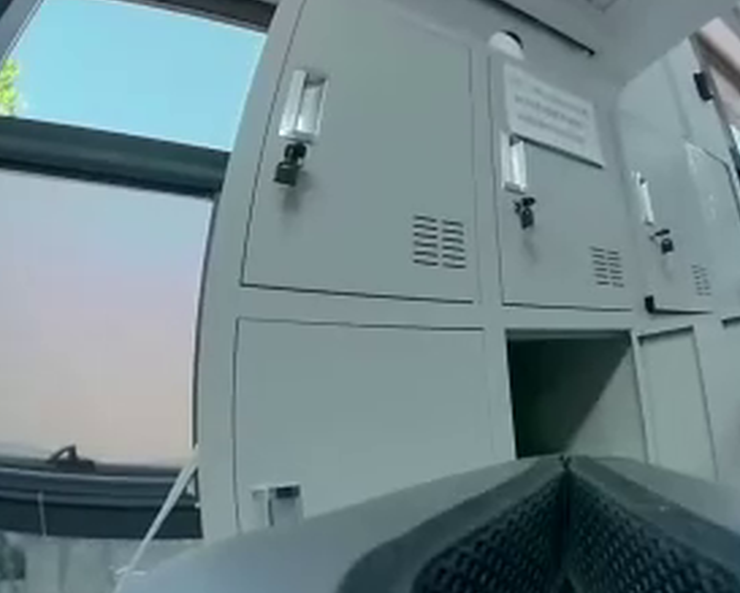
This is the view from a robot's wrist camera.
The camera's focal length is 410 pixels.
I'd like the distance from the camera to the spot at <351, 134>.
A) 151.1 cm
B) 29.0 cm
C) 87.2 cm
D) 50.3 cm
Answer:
D
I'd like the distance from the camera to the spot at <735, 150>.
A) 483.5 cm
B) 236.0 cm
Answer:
B
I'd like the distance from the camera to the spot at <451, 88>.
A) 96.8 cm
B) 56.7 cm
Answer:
B
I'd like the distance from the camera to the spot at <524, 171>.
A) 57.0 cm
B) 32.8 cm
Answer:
A
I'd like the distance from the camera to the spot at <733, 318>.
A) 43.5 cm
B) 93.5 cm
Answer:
A
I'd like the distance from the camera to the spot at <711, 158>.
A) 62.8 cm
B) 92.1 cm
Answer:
B
